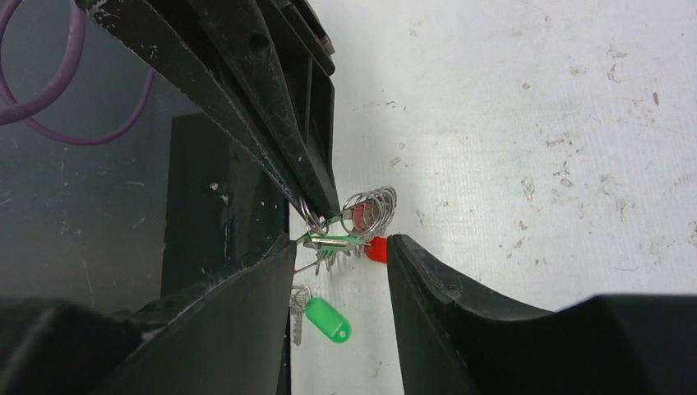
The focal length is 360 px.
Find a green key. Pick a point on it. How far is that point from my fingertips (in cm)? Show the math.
Where the fingertips would meet: pixel (338, 240), depth: about 14.9 cm
Green key: pixel (323, 314), depth: about 32.5 cm
Ahead = object depth - fingertip depth = 32.5 - 14.9 = 17.6 cm
Right of the fingertips: about -1.7 cm
Down from the fingertips: about 8.9 cm
Total distance = sqrt(ahead^2 + right^2 + down^2) = sqrt(17.6^2 + (-1.7)^2 + 8.9^2) = 19.8 cm
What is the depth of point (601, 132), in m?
0.319
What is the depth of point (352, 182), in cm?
35.2
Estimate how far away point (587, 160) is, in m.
0.316
